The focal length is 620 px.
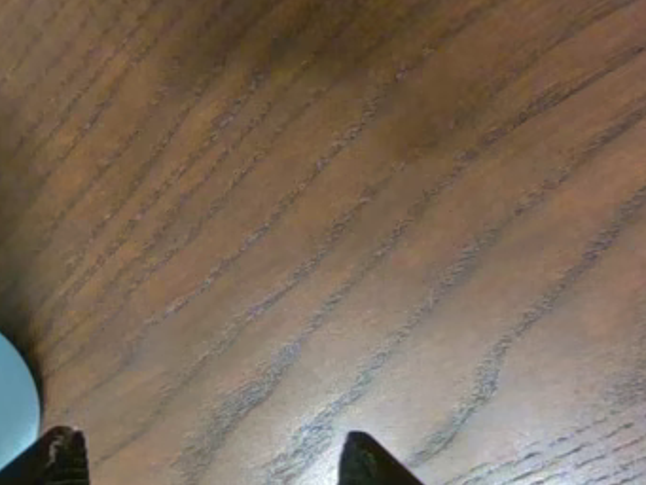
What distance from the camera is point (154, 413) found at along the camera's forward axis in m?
0.173

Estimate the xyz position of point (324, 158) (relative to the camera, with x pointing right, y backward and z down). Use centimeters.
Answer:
(0.0, -15.0, -2.0)

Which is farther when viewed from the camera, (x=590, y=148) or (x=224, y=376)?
(x=224, y=376)

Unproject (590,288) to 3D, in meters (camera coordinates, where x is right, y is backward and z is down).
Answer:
(0.058, -0.150, 0.010)

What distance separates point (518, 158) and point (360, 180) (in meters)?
0.034

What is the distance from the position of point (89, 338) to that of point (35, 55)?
0.080 meters

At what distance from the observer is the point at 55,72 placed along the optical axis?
0.153 m

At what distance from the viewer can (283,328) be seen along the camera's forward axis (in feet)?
0.530

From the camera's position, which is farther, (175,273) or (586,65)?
(175,273)

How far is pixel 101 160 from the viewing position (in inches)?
6.19

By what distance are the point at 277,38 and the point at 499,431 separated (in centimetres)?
10.9

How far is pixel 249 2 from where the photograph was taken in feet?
0.473

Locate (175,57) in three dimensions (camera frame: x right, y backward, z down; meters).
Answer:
(-0.037, -0.149, -0.046)

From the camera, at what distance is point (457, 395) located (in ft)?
0.523

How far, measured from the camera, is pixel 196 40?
0.484ft

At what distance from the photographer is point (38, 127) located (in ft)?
0.517

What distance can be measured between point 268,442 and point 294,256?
0.054 metres

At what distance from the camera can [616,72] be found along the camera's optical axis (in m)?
0.139

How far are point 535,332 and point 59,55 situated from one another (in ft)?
0.447
